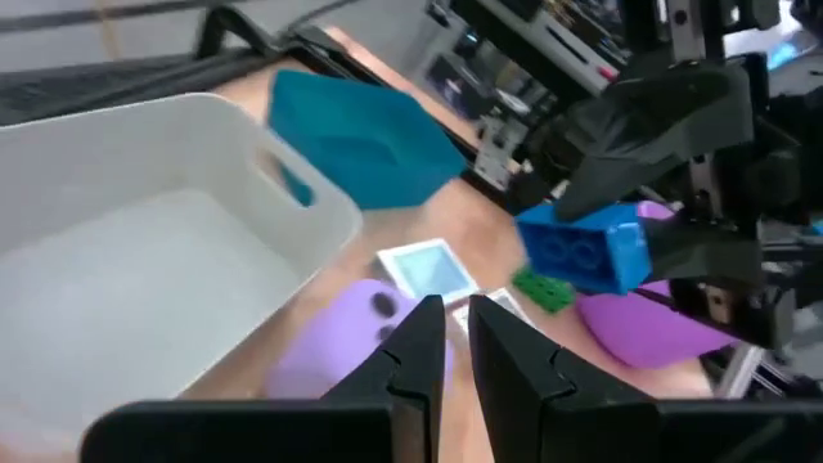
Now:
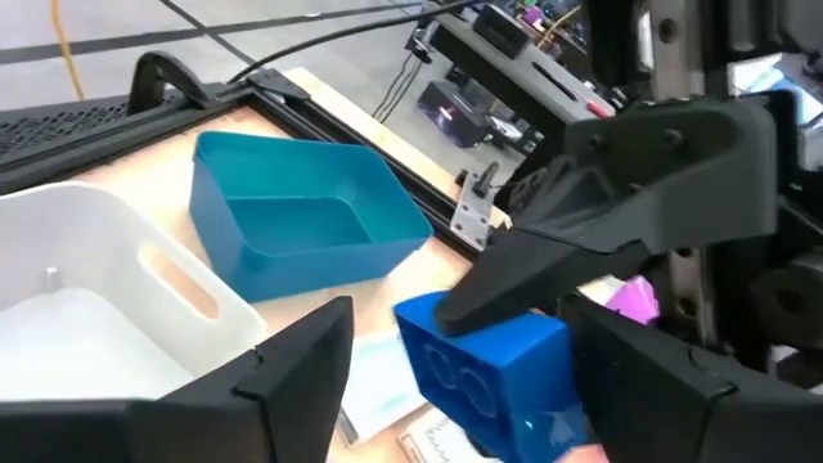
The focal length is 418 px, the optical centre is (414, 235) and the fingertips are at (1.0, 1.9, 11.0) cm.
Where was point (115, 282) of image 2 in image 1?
[223, 184]
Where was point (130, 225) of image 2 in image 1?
[245, 130]
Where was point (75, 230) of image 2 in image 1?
[200, 136]
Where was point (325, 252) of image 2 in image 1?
[381, 171]
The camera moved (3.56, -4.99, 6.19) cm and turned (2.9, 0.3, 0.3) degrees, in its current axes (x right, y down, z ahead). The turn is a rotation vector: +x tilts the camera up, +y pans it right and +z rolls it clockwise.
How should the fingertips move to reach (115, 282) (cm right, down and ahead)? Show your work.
In image 1: (223, 184)
Lens distortion: small
Without the rotation = (223, 184) rotated by (-2.9, -0.3, -0.3) degrees = (221, 206)
Parallax in x = 221 - 115 = 106 px
Pixels from centre = 221 - 414 = -193 px
Depth = (focal length × move right - pixels from centre × move ahead) / parallax = (418 × 3.56 - (-193) × 6.19) / 106 = (1488.08 - (-1194.67)) / 106 = 2682.75 / 106 = 25.3 cm
Right of the camera ≈ -18.4 cm
Down from the camera ≈ 2.8 cm
Offset = (right, down, depth) - fingertips = (-18.4, 2.8, 25.3) - (1.0, 1.9, 11.0) = (-19.4, 0.9, 14.3) cm
Would the fingertips close on that exact spot? no
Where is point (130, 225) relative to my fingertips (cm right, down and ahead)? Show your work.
In image 1: (245, 130)
Lens distortion: small
Without the rotation = (245, 130) rotated by (-2.9, -0.3, -0.3) degrees = (244, 153)
Parallax in x = 244 - 130 = 114 px
Pixels from centre = 244 - 414 = -170 px
Depth = (focal length × move right - pixels from centre × move ahead) / parallax = (418 × 3.56 - (-170) × 6.19) / 114 = (1488.08 - (-1052.3)) / 114 = 2540.38 / 114 = 22.3 cm
Right of the camera ≈ -15.4 cm
Down from the camera ≈ -0.6 cm
Offset = (right, down, depth) - fingertips = (-15.4, -0.6, 22.3) - (1.0, 1.9, 11.0) = (-16.4, -2.5, 11.3) cm
Would the fingertips close on that exact spot? no
